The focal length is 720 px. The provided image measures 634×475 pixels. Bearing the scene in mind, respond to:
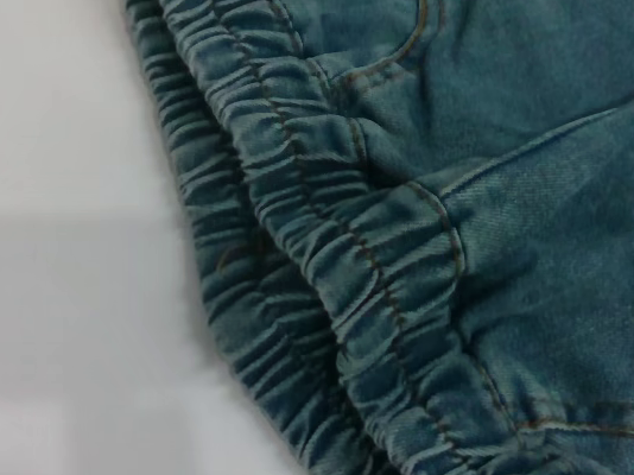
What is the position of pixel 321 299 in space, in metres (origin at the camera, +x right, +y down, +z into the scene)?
(0.001, 0.019, 0.214)

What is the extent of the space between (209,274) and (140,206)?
3.1 centimetres

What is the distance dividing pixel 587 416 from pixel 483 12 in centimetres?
15.1

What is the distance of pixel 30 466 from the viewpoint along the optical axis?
0.189 m

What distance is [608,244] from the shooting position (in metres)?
0.240

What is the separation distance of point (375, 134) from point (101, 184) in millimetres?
88

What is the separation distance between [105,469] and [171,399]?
2.4 cm

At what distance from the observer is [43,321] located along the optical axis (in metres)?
0.204

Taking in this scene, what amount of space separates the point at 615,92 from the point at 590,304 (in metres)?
0.093

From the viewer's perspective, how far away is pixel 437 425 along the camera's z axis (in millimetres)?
198

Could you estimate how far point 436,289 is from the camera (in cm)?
21.3

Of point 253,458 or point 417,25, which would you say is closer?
point 253,458

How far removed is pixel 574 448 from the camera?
0.209 m

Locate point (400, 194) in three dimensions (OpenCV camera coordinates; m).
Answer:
(0.026, -0.014, 0.227)

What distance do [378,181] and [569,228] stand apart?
0.065 m

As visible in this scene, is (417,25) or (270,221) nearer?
(270,221)

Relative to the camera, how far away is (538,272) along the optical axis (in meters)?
0.231

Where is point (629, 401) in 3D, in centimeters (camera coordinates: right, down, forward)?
(9.4, 4.9, 21.9)

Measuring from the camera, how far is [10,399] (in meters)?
0.194

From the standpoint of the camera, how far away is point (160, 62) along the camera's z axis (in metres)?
0.235
